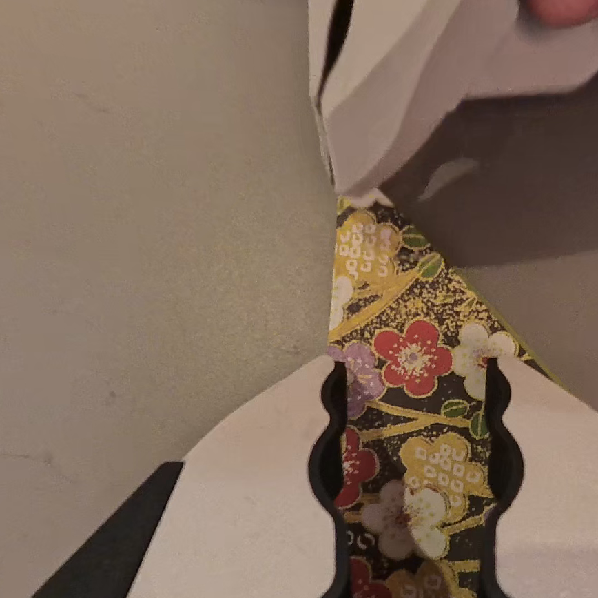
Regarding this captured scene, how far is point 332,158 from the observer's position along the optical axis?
0.133m

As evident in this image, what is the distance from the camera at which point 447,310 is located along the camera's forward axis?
14.5 centimetres

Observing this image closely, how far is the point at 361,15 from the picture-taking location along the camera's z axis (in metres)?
0.113

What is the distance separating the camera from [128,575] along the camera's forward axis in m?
0.074

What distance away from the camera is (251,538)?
7.7 cm

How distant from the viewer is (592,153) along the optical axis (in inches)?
5.90
